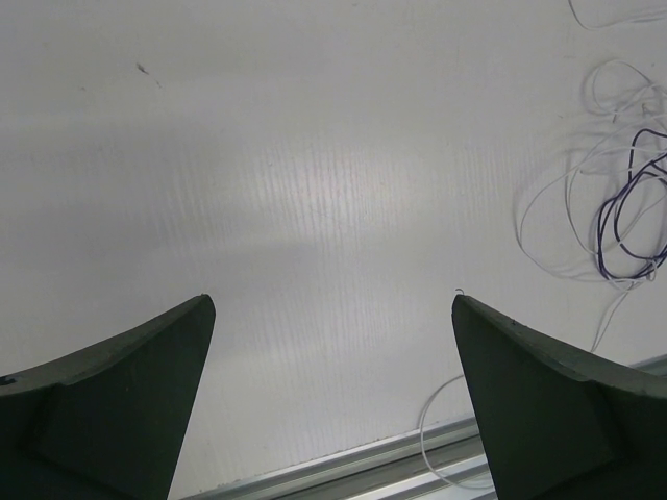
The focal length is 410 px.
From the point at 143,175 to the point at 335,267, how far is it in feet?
0.425

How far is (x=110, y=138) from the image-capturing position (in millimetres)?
227

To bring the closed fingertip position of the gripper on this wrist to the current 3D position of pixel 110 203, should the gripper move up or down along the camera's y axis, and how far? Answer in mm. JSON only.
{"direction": "up", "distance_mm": 47}

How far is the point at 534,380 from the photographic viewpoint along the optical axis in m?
0.089

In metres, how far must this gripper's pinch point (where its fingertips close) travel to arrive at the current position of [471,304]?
0.049

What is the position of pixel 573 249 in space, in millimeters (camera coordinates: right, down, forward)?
(194, -6, 331)

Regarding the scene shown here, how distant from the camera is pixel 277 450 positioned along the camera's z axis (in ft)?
0.935

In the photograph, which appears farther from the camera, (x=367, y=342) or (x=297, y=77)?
(x=367, y=342)

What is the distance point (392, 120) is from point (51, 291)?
0.760 ft

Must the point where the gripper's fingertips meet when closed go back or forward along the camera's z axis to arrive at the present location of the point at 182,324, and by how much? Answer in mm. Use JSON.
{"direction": "back", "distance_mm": 29}

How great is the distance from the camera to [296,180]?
0.259m

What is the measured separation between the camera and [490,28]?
0.281 metres

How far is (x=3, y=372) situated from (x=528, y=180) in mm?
367

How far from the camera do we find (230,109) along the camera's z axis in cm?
24.2

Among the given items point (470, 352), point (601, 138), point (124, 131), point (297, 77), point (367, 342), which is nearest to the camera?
point (470, 352)

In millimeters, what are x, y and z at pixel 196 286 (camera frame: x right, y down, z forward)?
(-86, 19, 252)

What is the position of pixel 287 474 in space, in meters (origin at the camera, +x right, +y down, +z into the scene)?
(-0.035, 0.156, 0.290)

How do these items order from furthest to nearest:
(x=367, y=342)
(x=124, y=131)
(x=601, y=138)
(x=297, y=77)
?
(x=601, y=138) > (x=367, y=342) > (x=297, y=77) > (x=124, y=131)

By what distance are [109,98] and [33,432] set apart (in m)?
0.213

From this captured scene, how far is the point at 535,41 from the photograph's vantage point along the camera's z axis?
29.2cm

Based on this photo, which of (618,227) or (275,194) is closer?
(275,194)

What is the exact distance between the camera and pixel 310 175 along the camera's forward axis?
0.261m

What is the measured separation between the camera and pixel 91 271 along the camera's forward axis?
235 millimetres

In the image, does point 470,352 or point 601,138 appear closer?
point 470,352

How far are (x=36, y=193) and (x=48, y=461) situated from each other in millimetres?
206

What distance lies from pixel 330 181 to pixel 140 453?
200 mm

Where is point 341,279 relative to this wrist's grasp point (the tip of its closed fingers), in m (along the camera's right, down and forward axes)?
(0.005, -0.001, 0.129)
